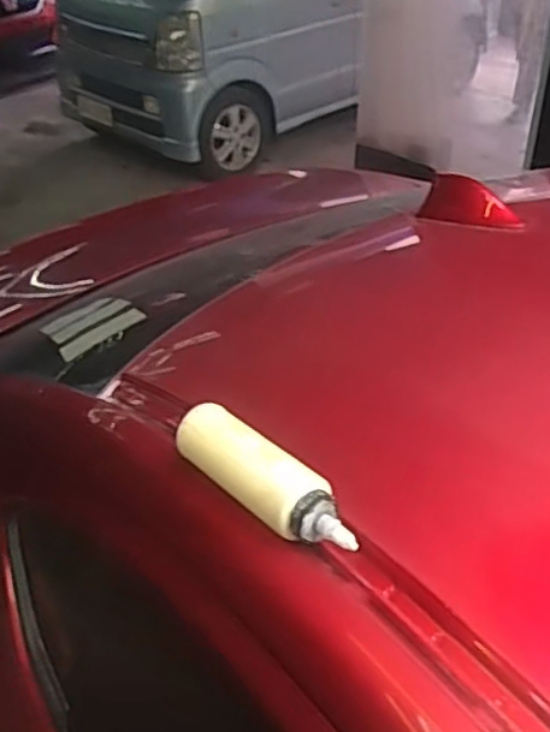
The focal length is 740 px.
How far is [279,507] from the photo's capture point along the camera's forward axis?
56.0 cm

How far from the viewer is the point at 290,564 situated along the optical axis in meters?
0.582

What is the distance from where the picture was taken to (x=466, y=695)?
0.474 m

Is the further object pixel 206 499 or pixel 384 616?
pixel 206 499

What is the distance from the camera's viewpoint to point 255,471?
57.6cm

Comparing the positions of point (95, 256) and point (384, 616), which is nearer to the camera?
point (384, 616)

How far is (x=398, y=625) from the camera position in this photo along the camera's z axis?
52.1 centimetres

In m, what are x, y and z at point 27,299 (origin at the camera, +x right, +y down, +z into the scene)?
(-0.564, -0.150, 1.701)

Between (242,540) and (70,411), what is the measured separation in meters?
0.864

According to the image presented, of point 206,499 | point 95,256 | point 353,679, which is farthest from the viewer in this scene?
point 95,256

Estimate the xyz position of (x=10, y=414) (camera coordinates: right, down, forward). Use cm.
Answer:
(-51.3, 9.4, 145.1)

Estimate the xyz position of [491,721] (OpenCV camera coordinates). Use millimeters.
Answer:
(135, 222, 454)

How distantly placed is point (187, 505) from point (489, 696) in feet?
1.010

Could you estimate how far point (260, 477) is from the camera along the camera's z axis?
575 millimetres

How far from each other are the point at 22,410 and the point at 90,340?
465 mm

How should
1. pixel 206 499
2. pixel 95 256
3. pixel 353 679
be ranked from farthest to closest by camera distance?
pixel 95 256 > pixel 206 499 > pixel 353 679

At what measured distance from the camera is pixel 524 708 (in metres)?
0.459

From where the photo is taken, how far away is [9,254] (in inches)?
76.97

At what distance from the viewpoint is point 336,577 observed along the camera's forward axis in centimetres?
56.1

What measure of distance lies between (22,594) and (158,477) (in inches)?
14.06

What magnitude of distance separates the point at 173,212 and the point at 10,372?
1.031 meters

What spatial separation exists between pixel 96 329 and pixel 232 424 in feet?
1.591
